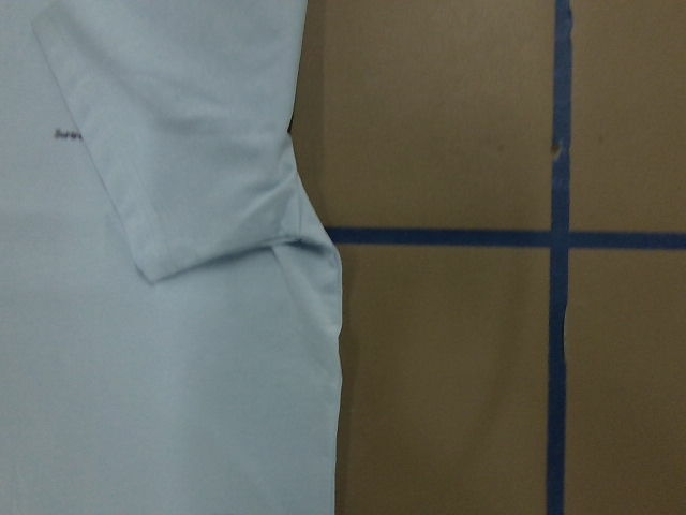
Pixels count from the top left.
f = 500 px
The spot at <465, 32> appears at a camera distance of 28.1 cm.
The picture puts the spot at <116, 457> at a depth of 29.0 cm.
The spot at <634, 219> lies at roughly 27.1 cm from the camera.
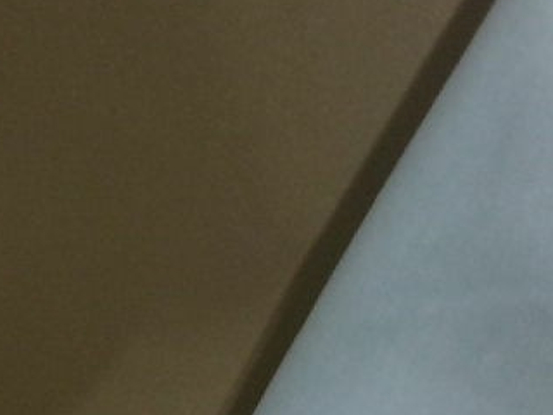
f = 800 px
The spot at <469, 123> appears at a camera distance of 16.2 cm.
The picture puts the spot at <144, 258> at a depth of 15.5 cm.
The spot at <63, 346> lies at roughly 15.4 cm from the camera.
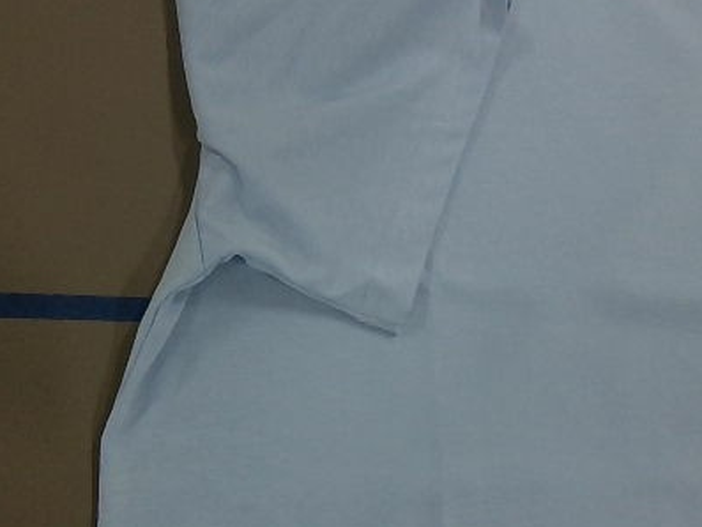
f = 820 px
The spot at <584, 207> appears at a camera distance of 40.0 cm.
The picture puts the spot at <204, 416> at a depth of 32.1 cm.
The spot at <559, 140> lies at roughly 40.8 cm from the camera.
